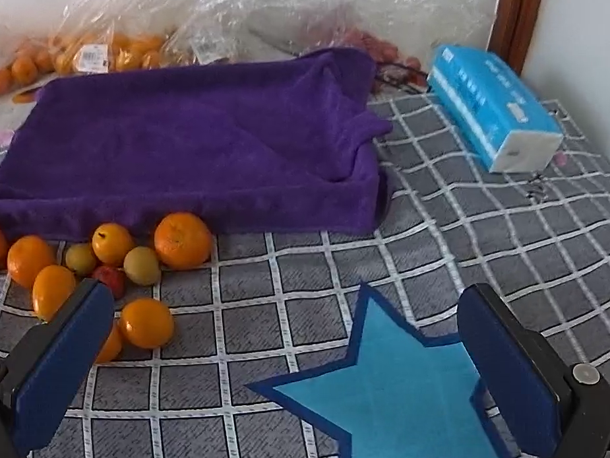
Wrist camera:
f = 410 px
For someone being photographed and looking back at this camera, is the blue tissue pack on their left or right?
[A] right [B] left
[B] left
If this image were mirrored left-to-right, would the blue tissue pack then be to the left or right of the oval orange fruit at 181,237?
[A] left [B] right
[A] left
In OpenGL-style texture coordinates with v = 0 at the bottom of the image, which has the greater v, the blue tissue pack or the oval orange fruit at 181,237?
[A] the blue tissue pack [B] the oval orange fruit
[A] the blue tissue pack
